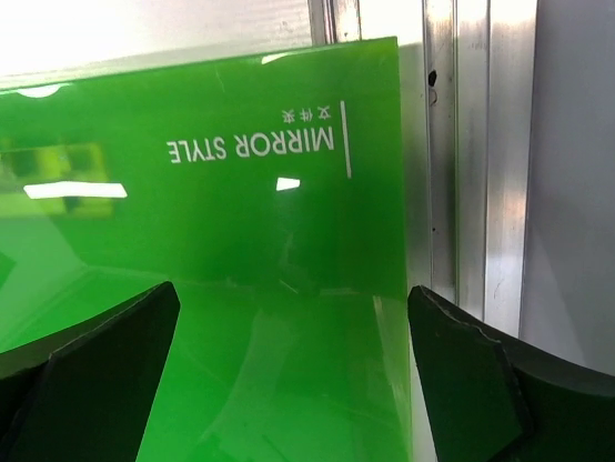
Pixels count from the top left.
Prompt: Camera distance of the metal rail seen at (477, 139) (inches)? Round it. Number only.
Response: 5

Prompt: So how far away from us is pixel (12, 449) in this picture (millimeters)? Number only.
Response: 66

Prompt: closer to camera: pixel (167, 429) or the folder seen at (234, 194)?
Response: folder seen at (234, 194)

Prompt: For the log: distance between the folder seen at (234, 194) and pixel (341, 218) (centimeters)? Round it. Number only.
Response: 3

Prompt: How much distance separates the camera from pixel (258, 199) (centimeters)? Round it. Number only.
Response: 14

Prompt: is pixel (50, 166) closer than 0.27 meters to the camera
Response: Yes

